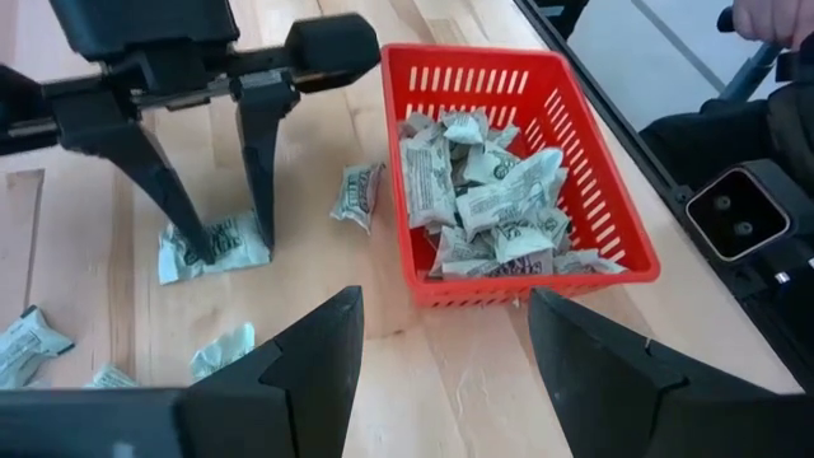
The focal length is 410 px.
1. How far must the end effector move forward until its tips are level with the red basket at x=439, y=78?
0.168 meters
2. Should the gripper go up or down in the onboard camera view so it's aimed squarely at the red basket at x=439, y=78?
up
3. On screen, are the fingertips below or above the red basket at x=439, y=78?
below
